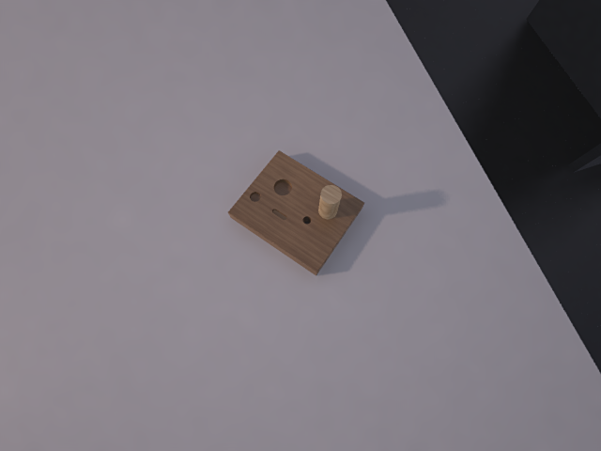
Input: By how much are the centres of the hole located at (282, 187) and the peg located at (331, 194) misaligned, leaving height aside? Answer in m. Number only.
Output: 0.05
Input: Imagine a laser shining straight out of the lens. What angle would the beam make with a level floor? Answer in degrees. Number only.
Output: 70
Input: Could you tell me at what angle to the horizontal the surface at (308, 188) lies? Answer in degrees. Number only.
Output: 0
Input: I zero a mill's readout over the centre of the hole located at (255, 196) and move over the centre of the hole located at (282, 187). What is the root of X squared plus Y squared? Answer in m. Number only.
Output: 0.03
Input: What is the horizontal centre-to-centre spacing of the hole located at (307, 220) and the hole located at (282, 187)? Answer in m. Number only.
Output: 0.04
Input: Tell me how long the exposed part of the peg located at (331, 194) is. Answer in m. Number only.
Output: 0.04
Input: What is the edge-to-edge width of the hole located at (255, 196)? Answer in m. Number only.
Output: 0.01
